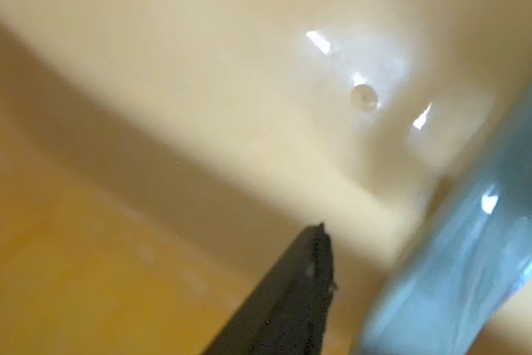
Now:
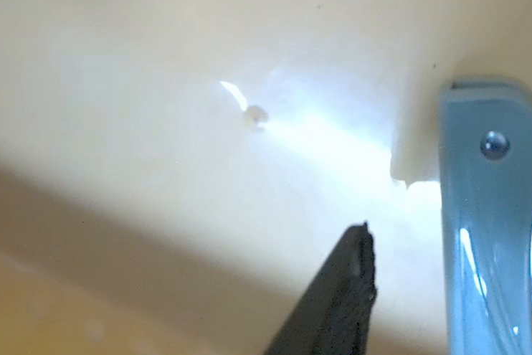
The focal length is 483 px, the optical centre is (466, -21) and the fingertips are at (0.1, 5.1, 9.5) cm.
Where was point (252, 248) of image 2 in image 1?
[354, 226]
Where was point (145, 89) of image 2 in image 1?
[248, 52]
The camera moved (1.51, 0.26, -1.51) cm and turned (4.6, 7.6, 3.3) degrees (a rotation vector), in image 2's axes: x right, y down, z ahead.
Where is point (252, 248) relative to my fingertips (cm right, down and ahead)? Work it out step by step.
Same point in image 1: (354, 226)
Lens distortion: small
With the camera's turn undone = (354, 226) rotated by (-4.6, -7.6, -3.3) degrees = (294, 297)
Shift in y = 297 − 248 = 49 px
Pixels from centre = 297 − (-21) = 318 px
Depth = (focal length × move down − pixels from centre × move ahead) / shift = (483 × 0.26 − 318 × (-1.51)) / 49 = (125.58 − (-480.18)) / 49 = 605.76 / 49 = 12.4 cm
Right of the camera ≈ -5.5 cm
Down from the camera ≈ 6.5 cm
From the fingertips = (right, down, depth) − fingertips = (-5.5, 6.5, 12.4) − (0.1, 5.1, 9.5) = (-5.6, 1.4, 2.9) cm
Would closing now pinch that exact spot? no
